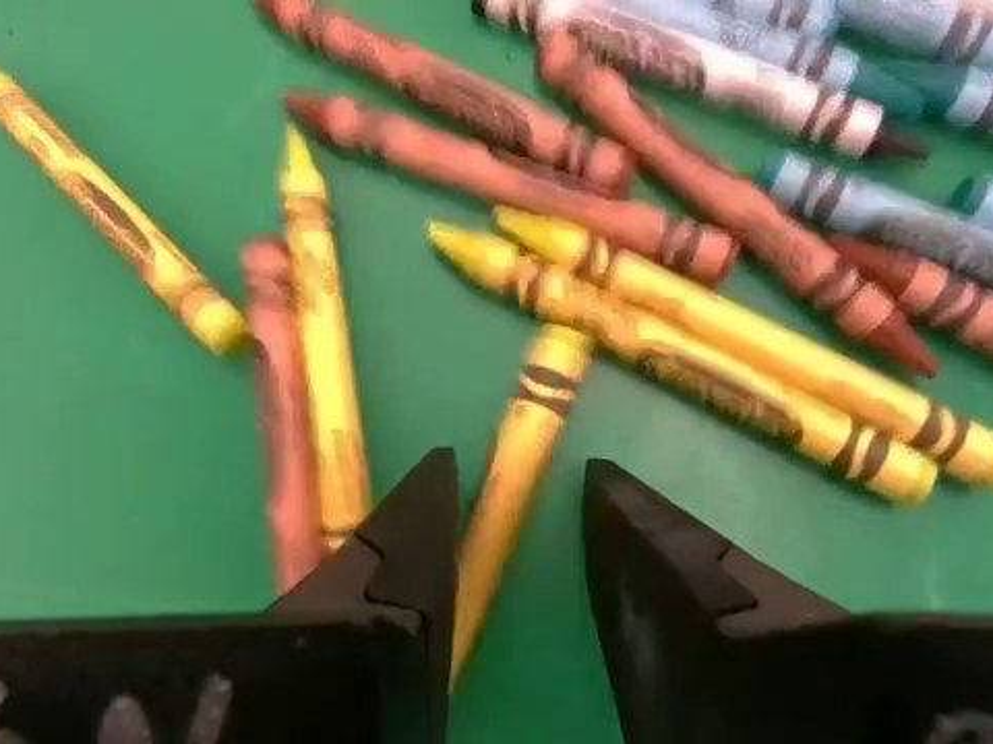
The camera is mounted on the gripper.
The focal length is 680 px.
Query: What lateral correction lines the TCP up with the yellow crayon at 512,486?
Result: left: 2 millimeters
